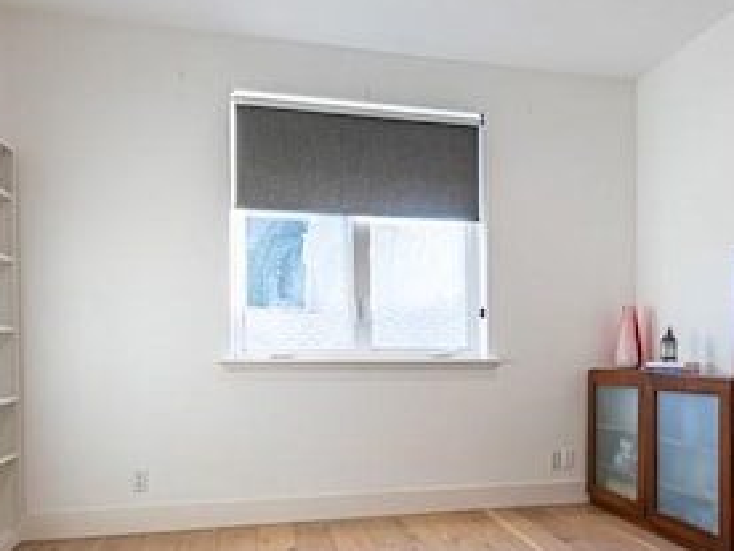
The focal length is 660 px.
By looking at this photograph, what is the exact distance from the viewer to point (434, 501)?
3.64 m

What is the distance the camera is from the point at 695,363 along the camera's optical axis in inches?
133

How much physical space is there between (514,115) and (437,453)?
80.4 inches

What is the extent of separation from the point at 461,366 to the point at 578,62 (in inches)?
74.4

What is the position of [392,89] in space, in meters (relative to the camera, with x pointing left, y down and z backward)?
(-0.17, -1.02, -3.83)

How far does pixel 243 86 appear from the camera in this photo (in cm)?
370

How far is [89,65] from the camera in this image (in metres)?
3.60

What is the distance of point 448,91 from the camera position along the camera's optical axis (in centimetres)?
389

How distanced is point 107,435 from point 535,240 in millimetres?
2594

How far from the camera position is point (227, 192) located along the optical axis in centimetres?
365

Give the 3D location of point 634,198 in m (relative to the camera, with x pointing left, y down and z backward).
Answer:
(-1.69, -0.47, -4.03)

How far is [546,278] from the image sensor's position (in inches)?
153

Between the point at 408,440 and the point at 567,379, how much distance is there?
1.05 meters

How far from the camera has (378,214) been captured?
375cm

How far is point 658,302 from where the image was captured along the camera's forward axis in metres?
3.74

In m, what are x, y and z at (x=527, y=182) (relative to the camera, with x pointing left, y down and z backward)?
(-0.99, -0.54, -3.94)

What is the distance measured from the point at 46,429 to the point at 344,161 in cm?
206

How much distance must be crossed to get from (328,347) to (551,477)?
155cm
